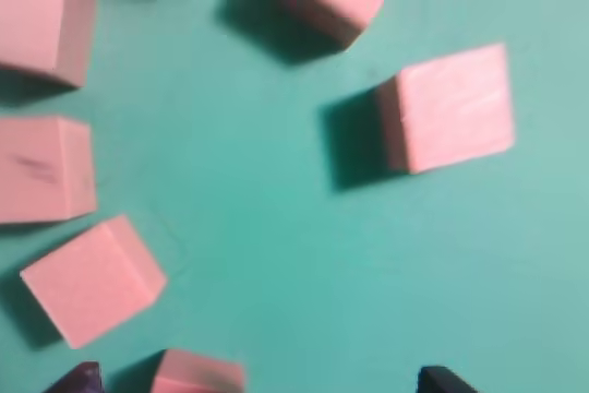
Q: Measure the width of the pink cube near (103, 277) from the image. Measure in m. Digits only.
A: 0.038
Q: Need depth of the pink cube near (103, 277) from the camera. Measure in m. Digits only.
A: 0.165
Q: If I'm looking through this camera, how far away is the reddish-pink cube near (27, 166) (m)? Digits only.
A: 0.157
